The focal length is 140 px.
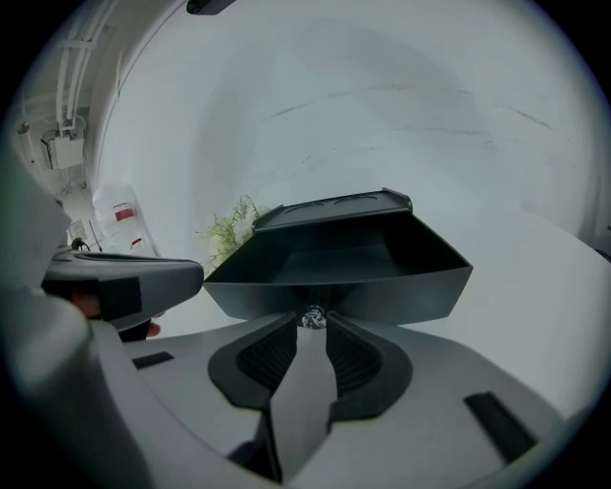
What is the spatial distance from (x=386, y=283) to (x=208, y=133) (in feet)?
1.821

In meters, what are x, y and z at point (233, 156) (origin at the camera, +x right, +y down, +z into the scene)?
(-0.204, -0.245, 0.342)

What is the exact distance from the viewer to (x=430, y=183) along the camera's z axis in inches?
10.12

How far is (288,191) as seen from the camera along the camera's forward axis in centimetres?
35.3

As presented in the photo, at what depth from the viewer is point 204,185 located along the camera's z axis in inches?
15.98

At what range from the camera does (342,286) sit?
105 mm

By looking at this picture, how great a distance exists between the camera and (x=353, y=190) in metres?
0.313

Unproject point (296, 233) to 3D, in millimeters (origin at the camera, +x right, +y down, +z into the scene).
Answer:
(-16, -16, 223)

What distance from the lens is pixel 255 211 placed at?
11.28 inches

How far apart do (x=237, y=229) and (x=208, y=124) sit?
375 millimetres

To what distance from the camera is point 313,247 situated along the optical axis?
0.758ft

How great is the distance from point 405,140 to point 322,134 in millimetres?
183

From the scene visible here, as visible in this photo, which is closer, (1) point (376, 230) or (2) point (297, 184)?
(1) point (376, 230)

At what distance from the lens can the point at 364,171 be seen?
29.0cm

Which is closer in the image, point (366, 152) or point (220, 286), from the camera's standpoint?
point (220, 286)

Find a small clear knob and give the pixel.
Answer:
[313,318]

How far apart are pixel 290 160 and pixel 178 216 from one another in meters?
0.565

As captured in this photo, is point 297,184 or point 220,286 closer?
point 220,286
